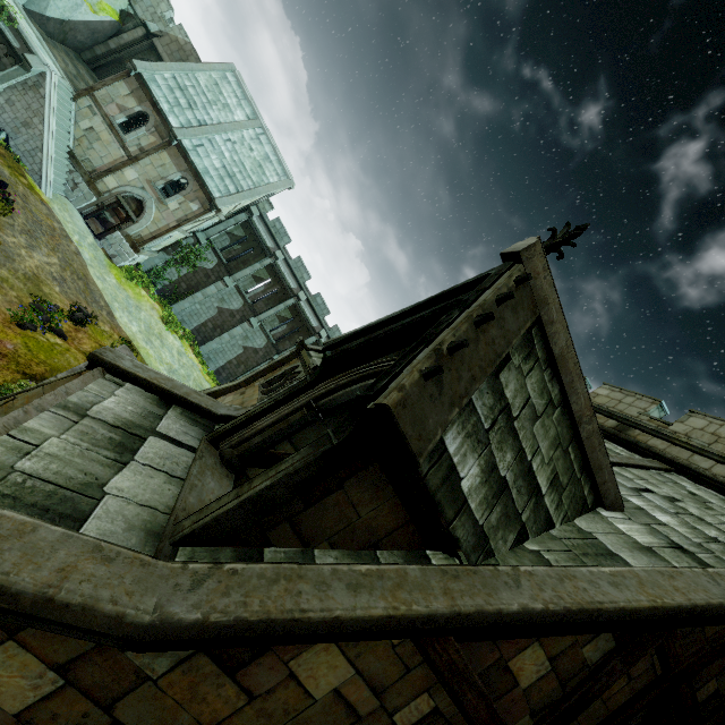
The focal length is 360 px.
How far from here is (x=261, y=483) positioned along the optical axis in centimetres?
361

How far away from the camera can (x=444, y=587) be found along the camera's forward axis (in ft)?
11.5

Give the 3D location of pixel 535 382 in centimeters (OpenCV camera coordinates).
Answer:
(249, 29, 522)

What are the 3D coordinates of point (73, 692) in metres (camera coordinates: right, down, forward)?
(-2.20, 2.51, 2.75)

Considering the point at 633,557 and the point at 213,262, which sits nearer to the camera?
the point at 633,557

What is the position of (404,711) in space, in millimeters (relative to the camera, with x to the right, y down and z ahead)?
(435, 3581, 3715)

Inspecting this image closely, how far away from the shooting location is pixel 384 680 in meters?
3.54

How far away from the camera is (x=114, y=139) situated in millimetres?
21703

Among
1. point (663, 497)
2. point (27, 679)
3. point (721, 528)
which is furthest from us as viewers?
point (663, 497)

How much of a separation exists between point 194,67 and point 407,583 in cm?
3135

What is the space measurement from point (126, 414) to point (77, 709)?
323cm

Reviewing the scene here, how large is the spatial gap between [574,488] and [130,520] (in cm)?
620

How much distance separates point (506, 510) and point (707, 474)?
26.8ft

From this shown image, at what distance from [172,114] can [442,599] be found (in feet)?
93.1

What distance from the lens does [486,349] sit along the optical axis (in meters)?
4.33

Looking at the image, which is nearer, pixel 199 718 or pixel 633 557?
pixel 199 718

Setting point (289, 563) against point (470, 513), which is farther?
point (470, 513)

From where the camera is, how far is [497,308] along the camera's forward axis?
451 centimetres

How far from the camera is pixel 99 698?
2816 mm

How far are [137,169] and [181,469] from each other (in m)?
24.9

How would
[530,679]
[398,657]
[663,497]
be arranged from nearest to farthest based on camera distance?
[398,657] < [530,679] < [663,497]

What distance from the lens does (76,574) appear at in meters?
2.54

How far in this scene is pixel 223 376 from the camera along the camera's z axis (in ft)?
99.7
